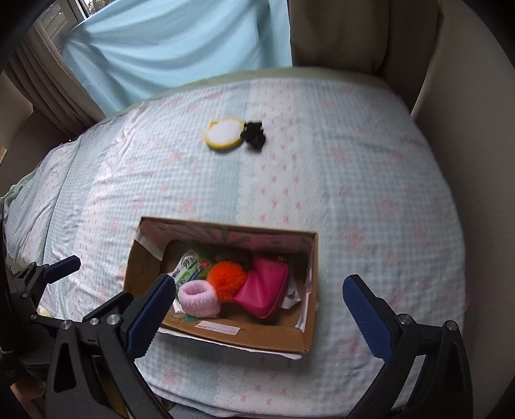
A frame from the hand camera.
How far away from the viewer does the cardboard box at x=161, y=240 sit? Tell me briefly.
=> Estimated at 365 millimeters.
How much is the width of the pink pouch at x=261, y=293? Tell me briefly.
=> Roughly 64 millimeters.
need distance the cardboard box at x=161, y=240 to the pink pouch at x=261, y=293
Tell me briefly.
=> 226 millimeters or so.
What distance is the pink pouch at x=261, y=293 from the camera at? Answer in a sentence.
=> Its depth is about 285 millimeters.
